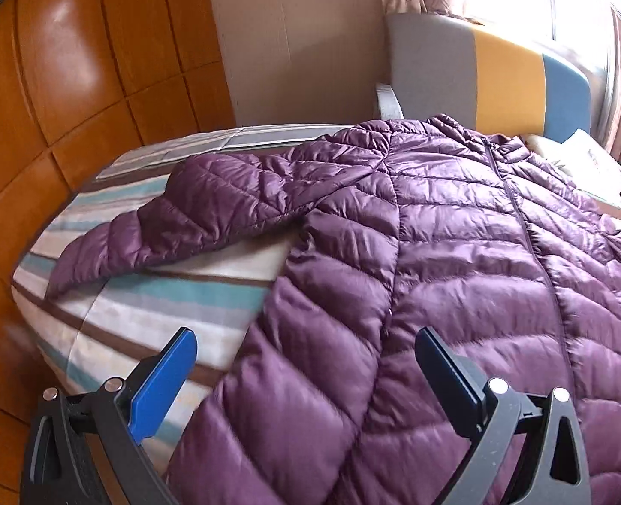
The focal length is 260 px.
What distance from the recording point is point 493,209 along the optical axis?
0.727 feet

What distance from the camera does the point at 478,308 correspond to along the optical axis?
0.139m

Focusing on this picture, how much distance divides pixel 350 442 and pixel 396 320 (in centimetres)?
7.4

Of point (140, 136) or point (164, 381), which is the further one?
point (140, 136)

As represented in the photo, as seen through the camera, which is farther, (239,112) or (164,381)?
(239,112)

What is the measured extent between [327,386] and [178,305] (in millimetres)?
151

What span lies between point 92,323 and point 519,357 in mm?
357

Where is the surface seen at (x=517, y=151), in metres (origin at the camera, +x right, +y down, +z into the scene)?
(0.338, -0.165, 0.307)

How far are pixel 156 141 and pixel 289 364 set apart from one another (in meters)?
1.171

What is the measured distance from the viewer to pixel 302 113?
4.503 ft

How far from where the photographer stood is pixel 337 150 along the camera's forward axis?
1.009 feet

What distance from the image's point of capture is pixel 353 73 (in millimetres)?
1131

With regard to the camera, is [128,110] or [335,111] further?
[335,111]

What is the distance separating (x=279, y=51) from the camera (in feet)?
3.699

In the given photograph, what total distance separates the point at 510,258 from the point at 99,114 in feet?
3.715

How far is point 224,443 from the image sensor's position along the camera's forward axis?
9.8 centimetres

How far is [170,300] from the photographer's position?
0.211 m

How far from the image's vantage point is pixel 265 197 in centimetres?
24.9

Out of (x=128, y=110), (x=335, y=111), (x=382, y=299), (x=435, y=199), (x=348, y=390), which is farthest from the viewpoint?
(x=335, y=111)

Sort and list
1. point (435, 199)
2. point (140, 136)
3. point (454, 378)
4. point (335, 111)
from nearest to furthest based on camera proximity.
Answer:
1. point (454, 378)
2. point (435, 199)
3. point (140, 136)
4. point (335, 111)

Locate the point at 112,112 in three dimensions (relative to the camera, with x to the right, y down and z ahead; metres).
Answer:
(-0.734, -0.525, 0.670)

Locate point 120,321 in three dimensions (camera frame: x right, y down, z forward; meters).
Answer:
(-0.180, 0.065, 0.197)

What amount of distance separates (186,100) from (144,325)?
1261 mm
